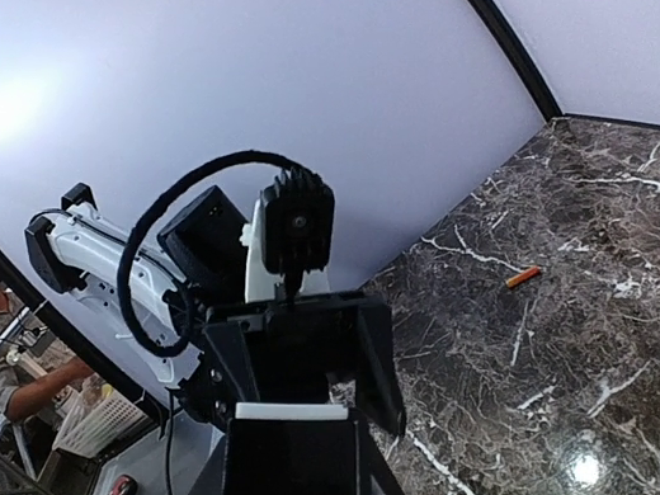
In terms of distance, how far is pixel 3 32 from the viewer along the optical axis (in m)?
0.559

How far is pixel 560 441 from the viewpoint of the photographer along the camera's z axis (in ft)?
1.016

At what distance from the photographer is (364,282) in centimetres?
81.5

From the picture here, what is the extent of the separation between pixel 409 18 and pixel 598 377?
62.6cm

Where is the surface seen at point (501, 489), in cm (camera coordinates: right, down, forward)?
(4.1, 5.6, 8.6)

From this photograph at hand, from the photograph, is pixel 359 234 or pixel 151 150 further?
pixel 359 234

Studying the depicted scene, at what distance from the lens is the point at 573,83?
643mm

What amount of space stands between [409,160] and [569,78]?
1.082 ft

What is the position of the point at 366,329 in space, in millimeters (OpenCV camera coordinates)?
(19, 43, 228)

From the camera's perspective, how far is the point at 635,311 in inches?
13.50

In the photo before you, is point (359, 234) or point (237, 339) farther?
point (359, 234)

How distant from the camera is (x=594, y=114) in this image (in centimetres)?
64.5

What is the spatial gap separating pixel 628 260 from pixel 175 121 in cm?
67.7

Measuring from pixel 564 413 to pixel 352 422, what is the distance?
35.1 cm

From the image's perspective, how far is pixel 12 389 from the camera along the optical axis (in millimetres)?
1048

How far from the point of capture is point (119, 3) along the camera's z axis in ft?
1.934
